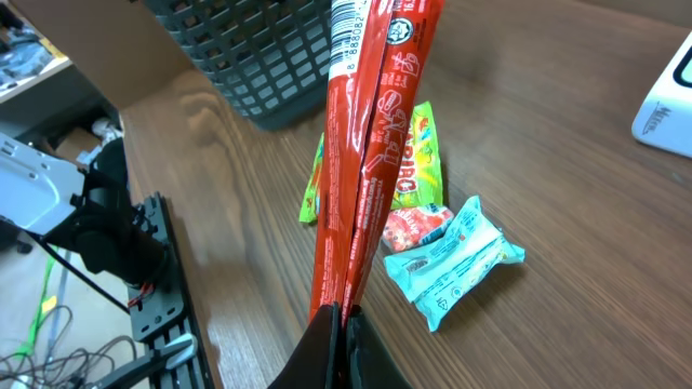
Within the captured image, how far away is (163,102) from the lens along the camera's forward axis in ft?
2.608

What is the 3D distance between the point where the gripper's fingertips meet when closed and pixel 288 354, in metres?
0.308

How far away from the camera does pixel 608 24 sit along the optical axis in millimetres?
512

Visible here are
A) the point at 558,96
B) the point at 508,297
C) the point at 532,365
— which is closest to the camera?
the point at 532,365

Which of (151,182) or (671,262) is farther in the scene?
(151,182)

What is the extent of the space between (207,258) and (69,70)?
1.693 meters

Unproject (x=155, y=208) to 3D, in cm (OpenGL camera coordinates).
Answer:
(-28.9, -2.2, -53.7)

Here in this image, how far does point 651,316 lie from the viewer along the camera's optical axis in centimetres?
29.2

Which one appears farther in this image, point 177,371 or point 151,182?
point 151,182

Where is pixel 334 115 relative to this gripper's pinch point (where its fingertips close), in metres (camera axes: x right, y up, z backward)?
(-0.002, 0.055, 0.003)

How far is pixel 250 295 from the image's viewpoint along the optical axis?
422mm

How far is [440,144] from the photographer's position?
0.472m

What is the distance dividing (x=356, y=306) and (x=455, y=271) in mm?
267

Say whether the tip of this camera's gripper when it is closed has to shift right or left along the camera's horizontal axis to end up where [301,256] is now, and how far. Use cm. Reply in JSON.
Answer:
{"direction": "left", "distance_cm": 5.1}

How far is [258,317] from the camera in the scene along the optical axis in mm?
402

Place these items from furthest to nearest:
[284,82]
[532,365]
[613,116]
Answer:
[284,82] > [613,116] > [532,365]

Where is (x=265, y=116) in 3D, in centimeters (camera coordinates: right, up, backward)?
(-12.6, 12.6, -57.2)

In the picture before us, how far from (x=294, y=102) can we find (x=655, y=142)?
47.6 centimetres

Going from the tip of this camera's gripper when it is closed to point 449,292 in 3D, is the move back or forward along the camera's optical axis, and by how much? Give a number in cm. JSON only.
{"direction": "forward", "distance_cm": 22.6}

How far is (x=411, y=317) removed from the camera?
0.351m

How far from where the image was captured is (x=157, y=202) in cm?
54.1

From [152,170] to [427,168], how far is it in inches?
19.95

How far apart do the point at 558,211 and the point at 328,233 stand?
36.0cm

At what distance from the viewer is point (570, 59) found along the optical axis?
1.615 ft

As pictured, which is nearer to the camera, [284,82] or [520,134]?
[520,134]

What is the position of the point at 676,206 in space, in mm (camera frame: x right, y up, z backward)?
(323, -13, -337)
